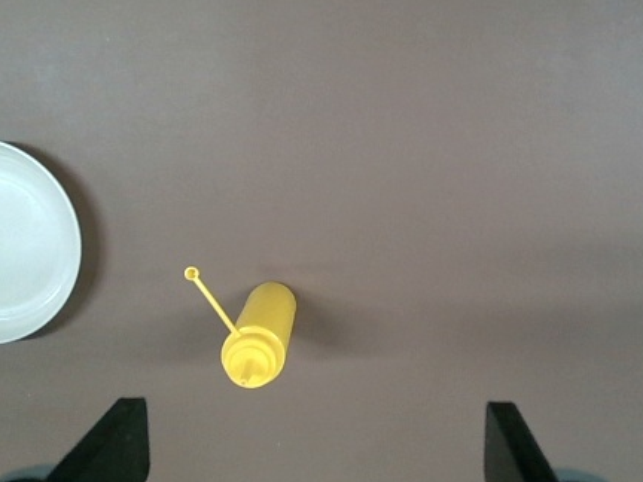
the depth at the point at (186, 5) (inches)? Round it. Estimated at 21 in.
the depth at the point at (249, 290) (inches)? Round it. Estimated at 23 in.
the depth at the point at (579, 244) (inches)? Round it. Estimated at 21 in.
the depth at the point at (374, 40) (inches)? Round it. Estimated at 21 in.
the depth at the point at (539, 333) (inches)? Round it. Estimated at 22 in.
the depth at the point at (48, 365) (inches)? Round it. Estimated at 24 in.
